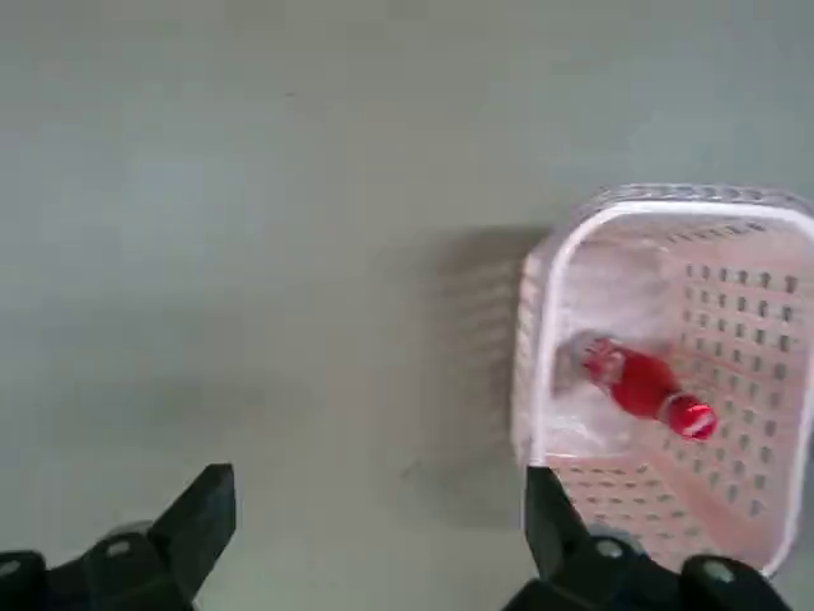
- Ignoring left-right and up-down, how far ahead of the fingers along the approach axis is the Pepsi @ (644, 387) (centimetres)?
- approx. 21.4 centimetres
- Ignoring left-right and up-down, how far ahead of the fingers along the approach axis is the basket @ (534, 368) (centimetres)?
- approx. 18.7 centimetres
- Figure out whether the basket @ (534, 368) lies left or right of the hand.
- right
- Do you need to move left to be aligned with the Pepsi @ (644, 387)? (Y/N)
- N
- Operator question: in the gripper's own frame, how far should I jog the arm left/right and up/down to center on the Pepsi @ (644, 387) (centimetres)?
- right 18.1 centimetres and down 3.3 centimetres
